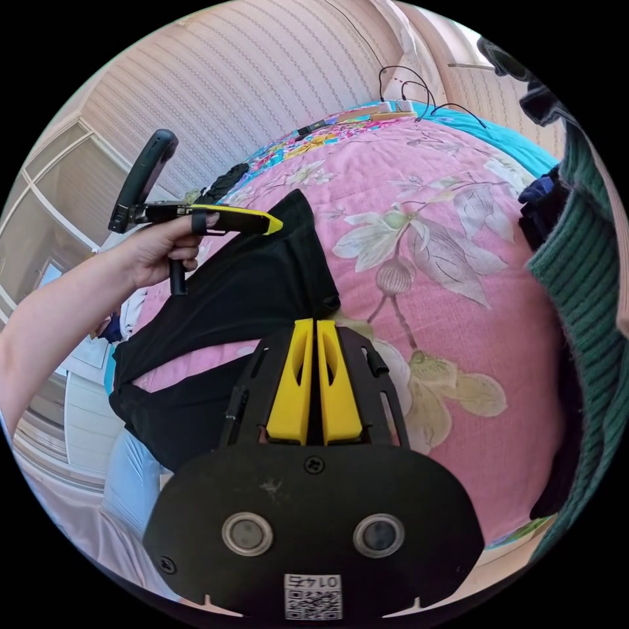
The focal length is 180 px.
What depth would a depth sensor at the camera report for the point at (422, 278)? Answer in centimeters. ~13.9 cm
From the camera's viewpoint, is the point at (421, 293) closer in than the point at (304, 263)? yes
What's the camera depth reading for the point at (173, 255)? Answer in centimeters. ~19.4 cm
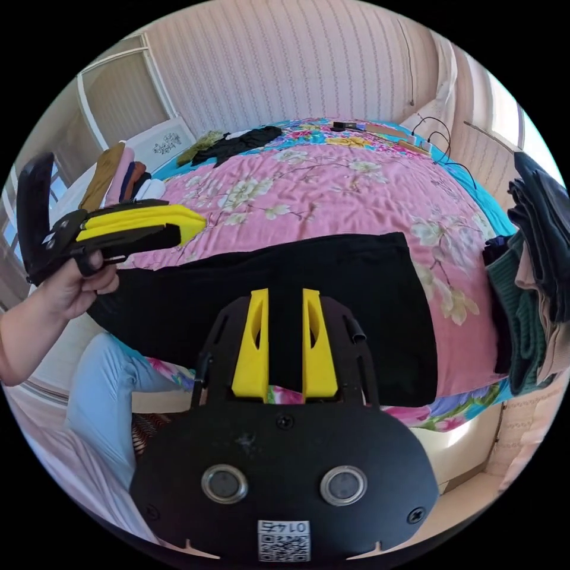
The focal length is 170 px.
What depth would a depth sensor at the camera report for the point at (166, 180)? Answer in centimeters. ~84.8 cm
From the camera's viewpoint, is the point at (233, 163) closer in than the point at (209, 269)? no
What's the camera depth reading for the point at (147, 355)? Answer in centimeters. ~26.6 cm
